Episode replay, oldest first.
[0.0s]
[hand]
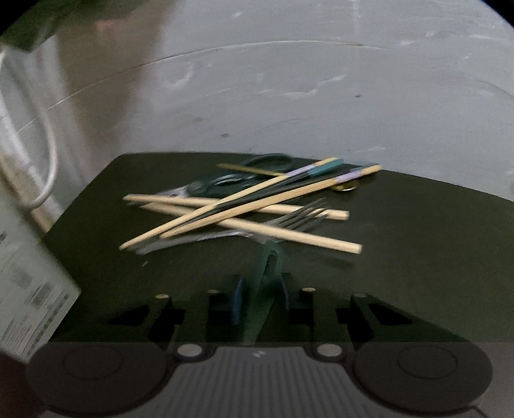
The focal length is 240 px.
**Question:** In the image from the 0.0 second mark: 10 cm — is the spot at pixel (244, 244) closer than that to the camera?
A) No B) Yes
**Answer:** A

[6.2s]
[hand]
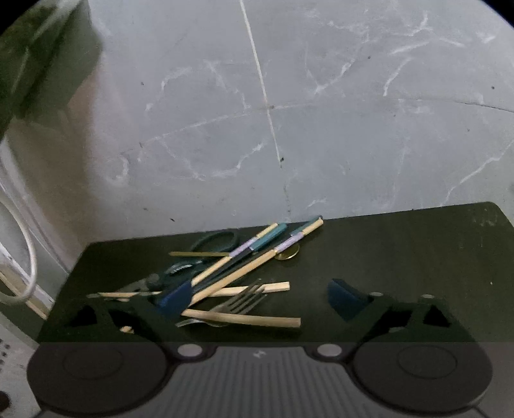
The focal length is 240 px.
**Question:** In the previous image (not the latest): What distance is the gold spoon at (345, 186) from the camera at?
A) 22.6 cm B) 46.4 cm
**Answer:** A

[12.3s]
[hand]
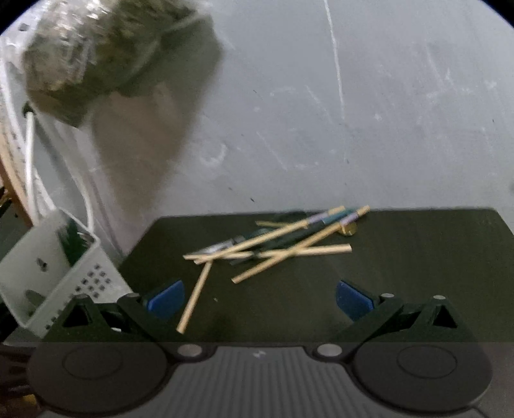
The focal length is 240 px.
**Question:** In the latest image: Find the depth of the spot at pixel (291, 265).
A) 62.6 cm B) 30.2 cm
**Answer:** B

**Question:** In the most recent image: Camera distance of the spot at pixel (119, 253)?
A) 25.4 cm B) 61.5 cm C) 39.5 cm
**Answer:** B

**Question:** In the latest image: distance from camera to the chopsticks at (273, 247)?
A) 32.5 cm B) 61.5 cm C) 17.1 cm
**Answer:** A

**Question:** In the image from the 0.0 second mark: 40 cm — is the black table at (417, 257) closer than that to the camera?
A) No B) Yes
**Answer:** B

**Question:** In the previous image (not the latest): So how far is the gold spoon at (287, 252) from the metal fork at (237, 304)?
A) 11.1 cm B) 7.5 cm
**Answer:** B

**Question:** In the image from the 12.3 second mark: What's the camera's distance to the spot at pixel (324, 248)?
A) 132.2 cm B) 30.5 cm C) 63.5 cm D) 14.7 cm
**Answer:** B

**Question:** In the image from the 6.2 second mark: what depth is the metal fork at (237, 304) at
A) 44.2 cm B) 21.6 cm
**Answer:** B

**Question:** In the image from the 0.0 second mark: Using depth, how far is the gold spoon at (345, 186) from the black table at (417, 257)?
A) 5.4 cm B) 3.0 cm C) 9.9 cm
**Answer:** C

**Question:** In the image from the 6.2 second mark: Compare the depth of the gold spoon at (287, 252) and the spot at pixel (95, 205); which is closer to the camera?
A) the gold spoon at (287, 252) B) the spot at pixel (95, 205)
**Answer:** A

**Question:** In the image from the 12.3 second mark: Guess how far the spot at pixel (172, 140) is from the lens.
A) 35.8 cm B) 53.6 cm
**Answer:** A

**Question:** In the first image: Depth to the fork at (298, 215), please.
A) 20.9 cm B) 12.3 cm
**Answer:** A

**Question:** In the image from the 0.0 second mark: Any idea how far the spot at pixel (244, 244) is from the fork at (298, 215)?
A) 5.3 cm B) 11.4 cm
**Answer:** A

